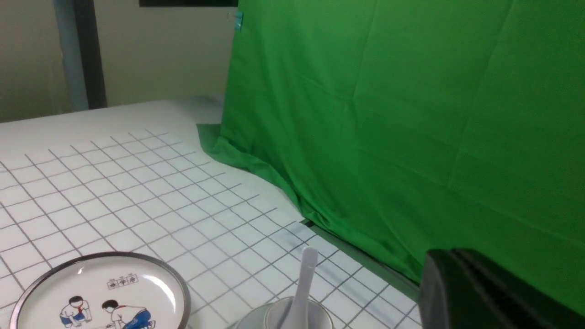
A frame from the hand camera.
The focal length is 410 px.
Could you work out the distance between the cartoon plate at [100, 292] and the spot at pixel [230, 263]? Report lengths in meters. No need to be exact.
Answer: 0.17
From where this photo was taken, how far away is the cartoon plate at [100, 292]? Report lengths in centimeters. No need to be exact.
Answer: 52
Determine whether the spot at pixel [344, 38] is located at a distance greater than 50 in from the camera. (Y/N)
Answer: N
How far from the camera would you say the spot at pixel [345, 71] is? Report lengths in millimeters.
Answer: 673
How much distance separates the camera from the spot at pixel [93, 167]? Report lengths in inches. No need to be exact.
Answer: 29
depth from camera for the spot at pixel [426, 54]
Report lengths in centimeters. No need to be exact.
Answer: 58
